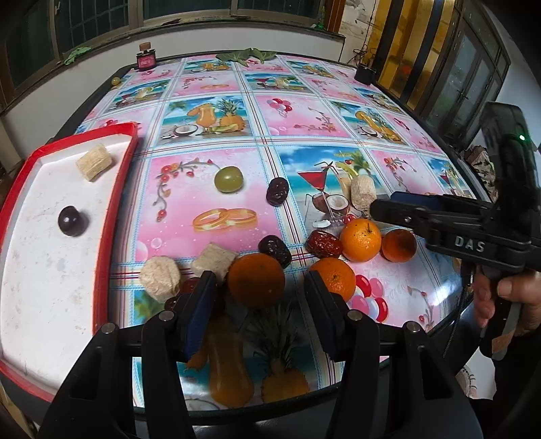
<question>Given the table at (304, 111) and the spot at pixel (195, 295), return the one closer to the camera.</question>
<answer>the spot at pixel (195, 295)</answer>
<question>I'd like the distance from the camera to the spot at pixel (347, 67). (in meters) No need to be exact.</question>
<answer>0.55 m</answer>
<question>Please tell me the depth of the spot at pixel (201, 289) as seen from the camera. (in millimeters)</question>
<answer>94 mm</answer>
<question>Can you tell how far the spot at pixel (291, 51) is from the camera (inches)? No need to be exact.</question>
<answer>41 in</answer>
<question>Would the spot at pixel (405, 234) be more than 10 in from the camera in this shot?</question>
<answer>no</answer>
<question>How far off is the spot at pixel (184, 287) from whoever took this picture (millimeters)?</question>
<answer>126 mm</answer>
